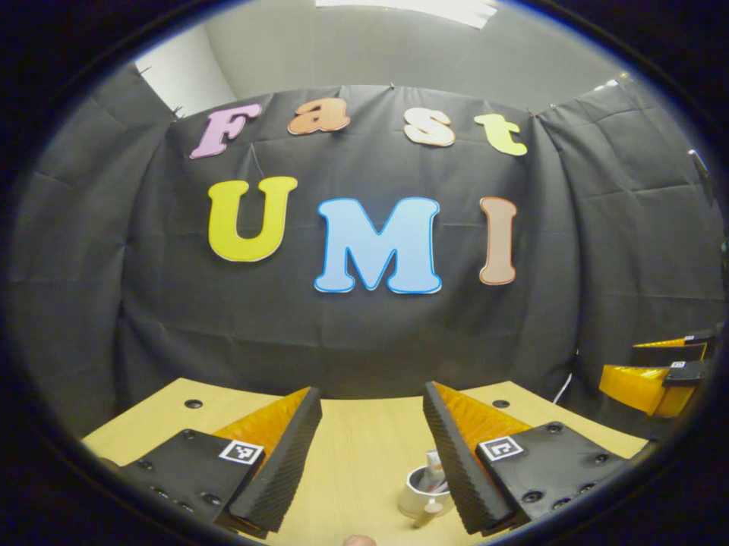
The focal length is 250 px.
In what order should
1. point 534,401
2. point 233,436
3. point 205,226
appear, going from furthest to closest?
point 205,226
point 534,401
point 233,436

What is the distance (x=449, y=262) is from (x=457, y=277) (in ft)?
0.18

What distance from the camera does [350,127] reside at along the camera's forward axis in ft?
2.12

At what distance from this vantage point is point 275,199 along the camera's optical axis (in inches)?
25.00

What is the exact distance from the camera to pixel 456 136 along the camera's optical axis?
65.6 cm

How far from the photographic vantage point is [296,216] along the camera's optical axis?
2.108ft

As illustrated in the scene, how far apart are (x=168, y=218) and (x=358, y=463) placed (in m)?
0.98

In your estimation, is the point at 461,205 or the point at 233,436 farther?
the point at 461,205

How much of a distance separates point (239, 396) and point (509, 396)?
2.609 ft

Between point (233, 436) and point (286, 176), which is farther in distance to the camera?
point (286, 176)

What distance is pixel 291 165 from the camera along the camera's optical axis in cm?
64.0

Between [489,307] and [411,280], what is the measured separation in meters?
0.27

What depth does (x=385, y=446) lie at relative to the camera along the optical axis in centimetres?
38.7

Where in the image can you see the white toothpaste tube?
[433, 469]

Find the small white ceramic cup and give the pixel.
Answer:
(418, 497)

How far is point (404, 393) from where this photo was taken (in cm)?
63.2

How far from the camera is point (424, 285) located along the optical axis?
2.075 feet

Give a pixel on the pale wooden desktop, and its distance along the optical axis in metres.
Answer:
[356,463], 0.326 metres

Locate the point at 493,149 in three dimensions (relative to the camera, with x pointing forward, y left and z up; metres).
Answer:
(0.655, -0.445, 0.493)

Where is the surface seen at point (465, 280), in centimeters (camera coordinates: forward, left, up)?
(64.9, -28.6, -2.4)
